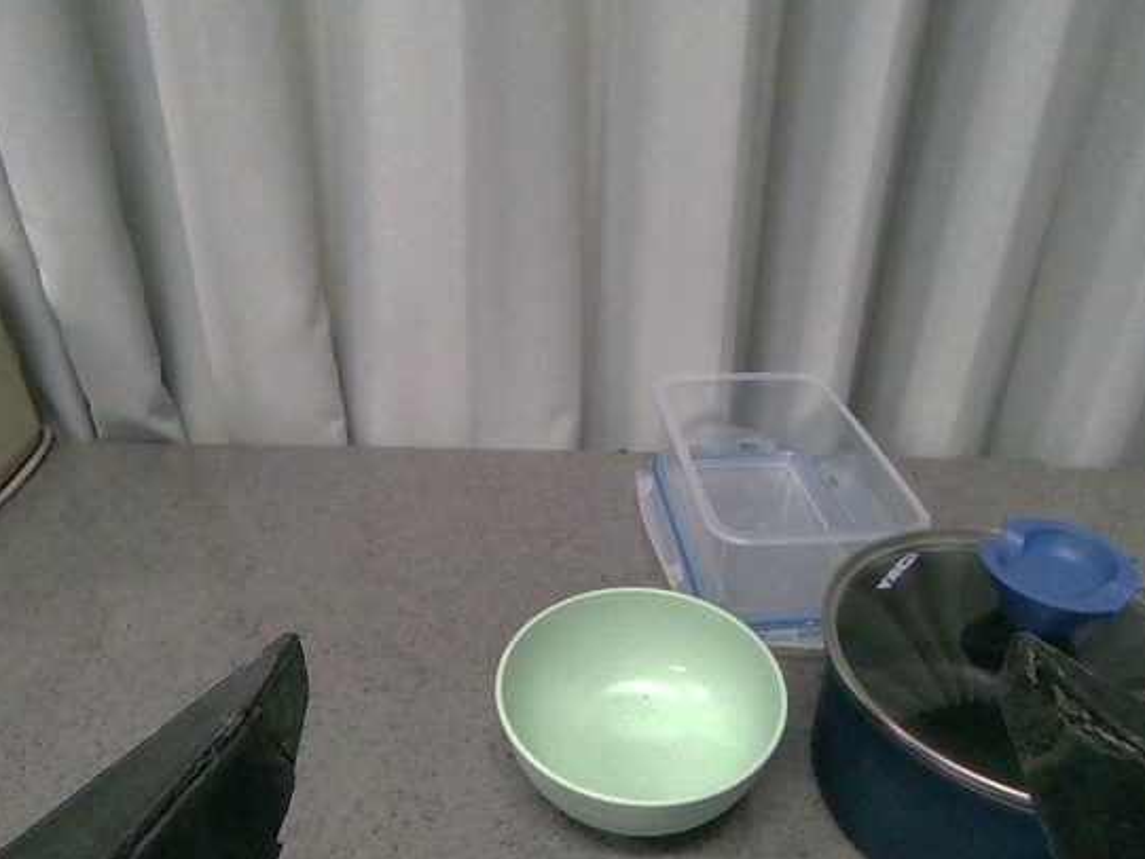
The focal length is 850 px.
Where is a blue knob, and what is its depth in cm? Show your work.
Pixel: (1059, 570)
Edges: (999, 603), (1108, 542)
Apparent span = sqrt((1108 - 999)^2 + (603 - 542)^2) = 125 px
True span: about 5.1 cm
Depth = focal length * true span / apparent span = 850 * 5.1 / 125 = 34.7 cm
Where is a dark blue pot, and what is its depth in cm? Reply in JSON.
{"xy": [949, 815], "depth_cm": 32.4}
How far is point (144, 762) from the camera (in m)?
0.076
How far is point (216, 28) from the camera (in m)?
0.520
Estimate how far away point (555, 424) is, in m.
0.687
